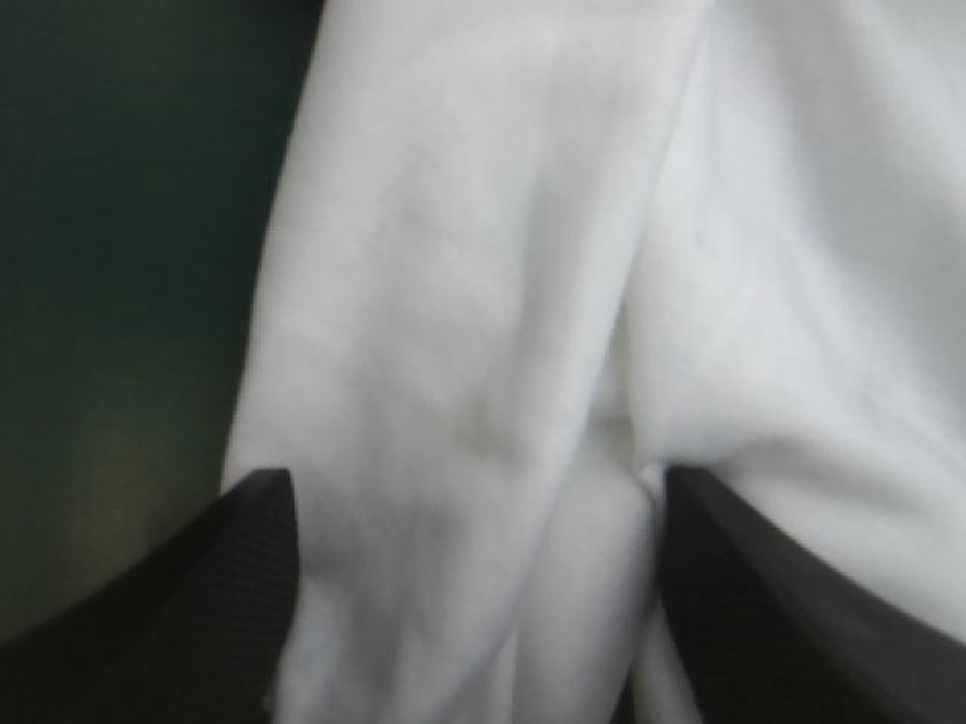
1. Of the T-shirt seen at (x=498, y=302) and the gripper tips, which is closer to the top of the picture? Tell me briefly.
The T-shirt seen at (x=498, y=302) is closer to the top edge than the gripper tips.
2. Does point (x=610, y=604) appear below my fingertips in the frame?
Yes.
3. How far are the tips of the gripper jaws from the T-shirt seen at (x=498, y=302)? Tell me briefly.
The fingertips are 3.6 cm from the T-shirt seen at (x=498, y=302).
